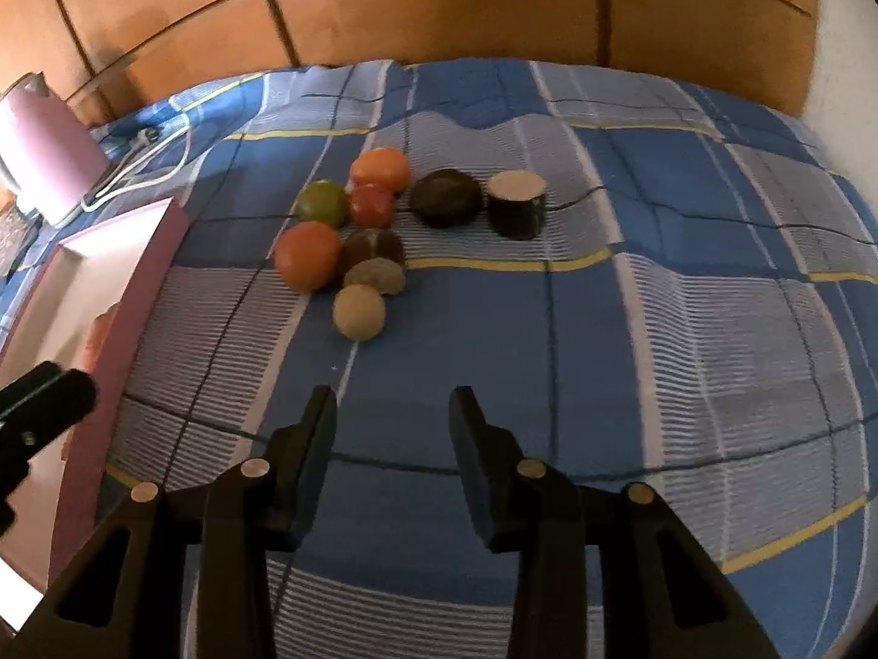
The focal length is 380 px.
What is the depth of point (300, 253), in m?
0.19
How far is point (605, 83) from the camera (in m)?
0.29
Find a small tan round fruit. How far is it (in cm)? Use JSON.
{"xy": [360, 308], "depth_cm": 16.8}
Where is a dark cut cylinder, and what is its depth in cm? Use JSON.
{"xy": [517, 192], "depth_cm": 18.8}
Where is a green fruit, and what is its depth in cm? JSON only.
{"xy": [323, 200], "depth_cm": 22.3}
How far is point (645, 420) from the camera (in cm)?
11.9
